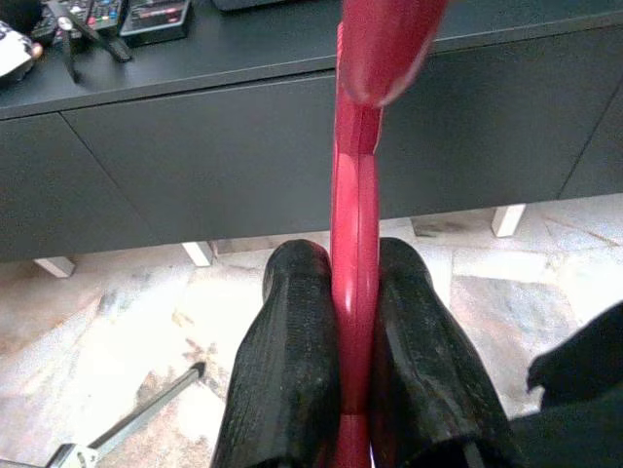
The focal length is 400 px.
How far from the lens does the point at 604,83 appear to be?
511mm

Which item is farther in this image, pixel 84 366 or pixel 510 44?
pixel 84 366

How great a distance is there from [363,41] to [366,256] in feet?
0.120

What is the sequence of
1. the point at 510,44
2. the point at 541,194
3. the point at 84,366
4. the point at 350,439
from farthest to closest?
the point at 84,366
the point at 541,194
the point at 510,44
the point at 350,439

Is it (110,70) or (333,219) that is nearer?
(333,219)

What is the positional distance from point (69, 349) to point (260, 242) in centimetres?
52.4

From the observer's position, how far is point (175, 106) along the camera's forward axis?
51.2 centimetres

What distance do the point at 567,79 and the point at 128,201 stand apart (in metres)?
0.679

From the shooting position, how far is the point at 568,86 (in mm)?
511

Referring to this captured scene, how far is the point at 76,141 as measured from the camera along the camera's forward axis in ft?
1.829

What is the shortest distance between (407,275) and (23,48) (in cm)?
71.6

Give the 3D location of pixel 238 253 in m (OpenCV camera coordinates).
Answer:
(-0.193, 0.068, 1.043)

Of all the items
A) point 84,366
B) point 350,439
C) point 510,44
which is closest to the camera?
point 350,439

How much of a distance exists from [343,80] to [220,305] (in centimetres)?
94.0

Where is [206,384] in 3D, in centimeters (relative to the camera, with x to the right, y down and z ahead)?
(-22.6, 33.6, 84.3)

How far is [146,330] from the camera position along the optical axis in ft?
3.089

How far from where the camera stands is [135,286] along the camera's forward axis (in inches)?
40.34

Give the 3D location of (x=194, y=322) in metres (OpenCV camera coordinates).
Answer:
(-0.280, 0.224, 0.938)

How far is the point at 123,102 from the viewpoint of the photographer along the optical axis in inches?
20.07

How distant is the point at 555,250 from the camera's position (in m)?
0.910

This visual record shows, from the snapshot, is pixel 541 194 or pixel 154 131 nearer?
pixel 154 131

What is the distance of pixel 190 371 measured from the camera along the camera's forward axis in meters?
0.833

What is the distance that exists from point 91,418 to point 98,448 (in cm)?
32.7
